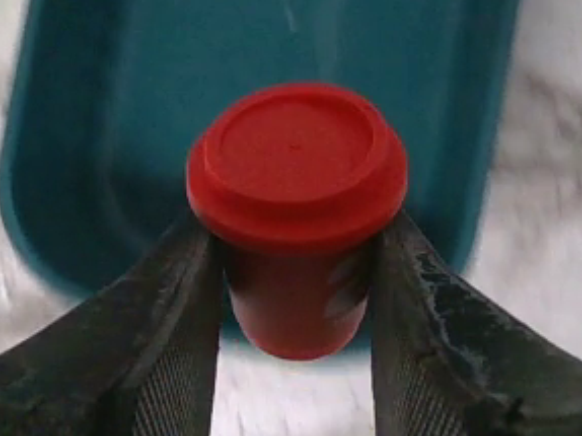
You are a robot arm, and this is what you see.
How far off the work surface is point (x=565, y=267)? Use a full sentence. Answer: Measured up from the work surface, point (x=565, y=267) is at 0.0 cm.
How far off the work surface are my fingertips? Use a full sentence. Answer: The tool tip's height over the work surface is 17.8 cm.
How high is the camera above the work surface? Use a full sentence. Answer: The lens's height over the work surface is 32.6 cm.
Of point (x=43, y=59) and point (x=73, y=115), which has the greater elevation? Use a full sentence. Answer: The one that's higher is point (x=43, y=59).
